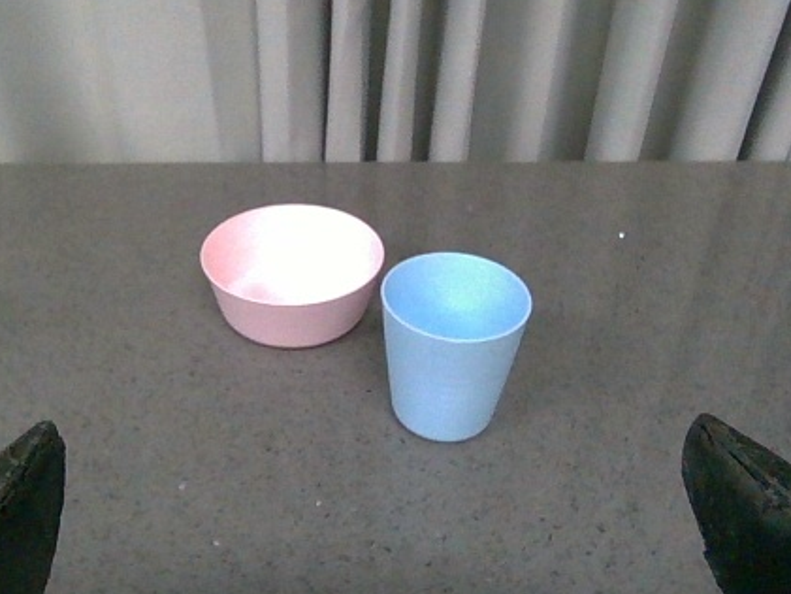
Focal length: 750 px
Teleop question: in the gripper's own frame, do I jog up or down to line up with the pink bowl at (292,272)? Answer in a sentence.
Move down.
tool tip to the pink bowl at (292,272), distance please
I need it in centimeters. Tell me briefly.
Close to 44.6cm.
